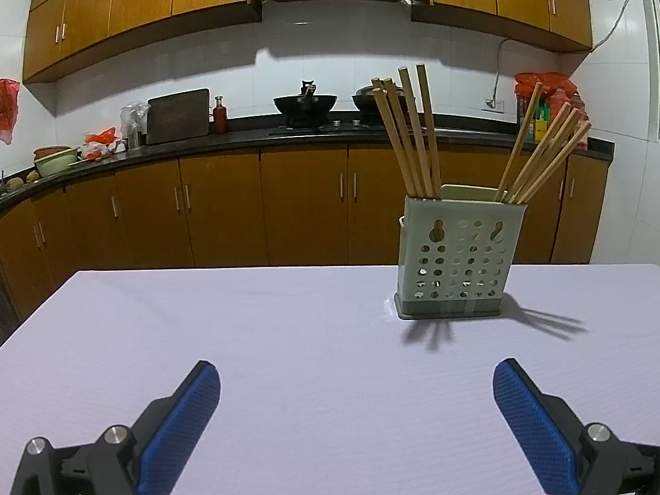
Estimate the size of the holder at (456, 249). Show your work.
Physical span ≈ 15.9 cm
Edge pixels: (455, 317), (465, 186)
Apparent span = √((465 - 455)² + (317 - 186)²) = 131 px
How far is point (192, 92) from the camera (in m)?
1.59
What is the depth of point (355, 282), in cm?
46.5
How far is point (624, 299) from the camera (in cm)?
41.8
